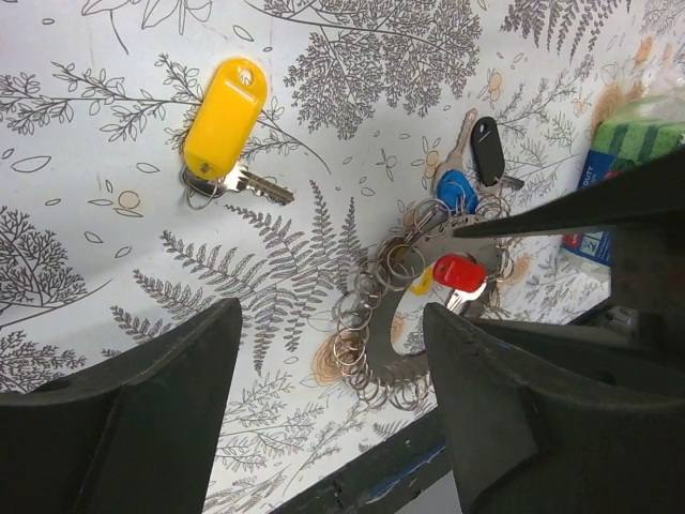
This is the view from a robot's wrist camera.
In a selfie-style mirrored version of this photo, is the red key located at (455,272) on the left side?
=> Yes.
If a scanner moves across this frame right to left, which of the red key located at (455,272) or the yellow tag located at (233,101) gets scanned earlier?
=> The red key.
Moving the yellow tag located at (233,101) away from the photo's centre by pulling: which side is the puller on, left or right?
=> Left.
